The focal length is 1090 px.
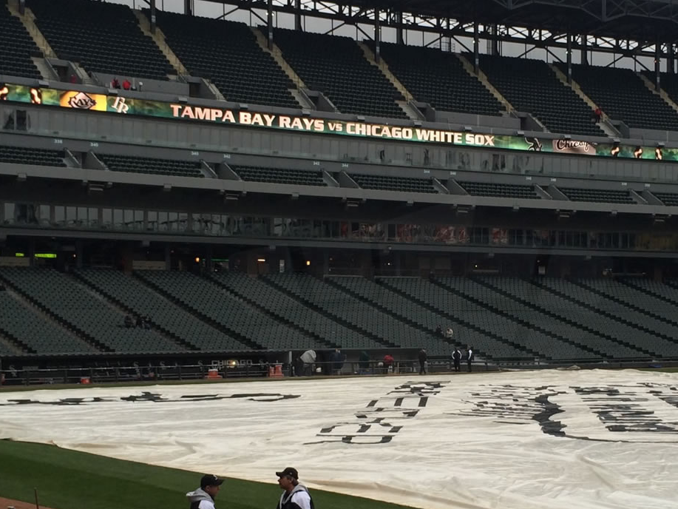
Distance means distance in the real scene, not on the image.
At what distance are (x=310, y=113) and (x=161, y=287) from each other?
15878 millimetres

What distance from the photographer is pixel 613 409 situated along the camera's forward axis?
3559 cm

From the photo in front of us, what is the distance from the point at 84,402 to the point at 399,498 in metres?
21.9

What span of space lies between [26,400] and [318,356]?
19.7 metres

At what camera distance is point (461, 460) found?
977 inches

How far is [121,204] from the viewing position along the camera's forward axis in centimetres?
6616

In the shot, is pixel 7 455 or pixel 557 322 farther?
pixel 557 322

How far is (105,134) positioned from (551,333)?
1187 inches

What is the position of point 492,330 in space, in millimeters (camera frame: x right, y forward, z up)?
(9675, 67549, -4764)

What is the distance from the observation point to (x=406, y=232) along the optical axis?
246 feet

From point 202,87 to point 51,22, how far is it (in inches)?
425

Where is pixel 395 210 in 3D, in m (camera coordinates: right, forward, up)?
(3.86, 74.07, 2.96)

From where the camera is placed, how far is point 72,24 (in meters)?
73.8

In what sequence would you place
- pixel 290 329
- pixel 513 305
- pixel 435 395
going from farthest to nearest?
pixel 513 305 → pixel 290 329 → pixel 435 395

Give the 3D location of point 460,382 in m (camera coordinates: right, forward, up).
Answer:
(5.61, 49.38, -5.90)

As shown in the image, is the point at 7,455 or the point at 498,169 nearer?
the point at 7,455

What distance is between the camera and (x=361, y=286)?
71094mm

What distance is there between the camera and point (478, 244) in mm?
76673

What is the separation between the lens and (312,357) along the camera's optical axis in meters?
57.0

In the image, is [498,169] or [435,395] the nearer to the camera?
[435,395]

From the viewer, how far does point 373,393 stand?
44.1m

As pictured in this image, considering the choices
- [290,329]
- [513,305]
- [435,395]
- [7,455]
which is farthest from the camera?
[513,305]

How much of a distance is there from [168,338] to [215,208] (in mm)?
13281
